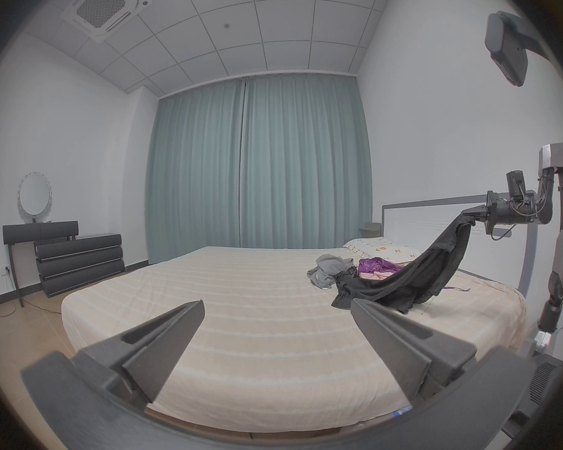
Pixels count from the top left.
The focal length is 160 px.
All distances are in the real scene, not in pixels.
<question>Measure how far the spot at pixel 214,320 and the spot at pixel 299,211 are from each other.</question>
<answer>A straight line from the spot at pixel 214,320 to the spot at pixel 299,211 would be 162 cm long.</answer>
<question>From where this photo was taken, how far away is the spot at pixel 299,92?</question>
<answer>Seen from the camera, the spot at pixel 299,92 lies at a depth of 184 cm.</answer>
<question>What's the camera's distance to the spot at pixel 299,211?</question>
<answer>The spot at pixel 299,211 has a depth from the camera of 193 cm.</answer>
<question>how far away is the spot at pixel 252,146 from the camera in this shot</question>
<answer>From the lens, the spot at pixel 252,146 is about 191 cm away.</answer>
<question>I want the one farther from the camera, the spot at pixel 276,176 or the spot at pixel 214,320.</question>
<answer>Out of the spot at pixel 276,176 and the spot at pixel 214,320, the one further from the camera is the spot at pixel 276,176.</answer>
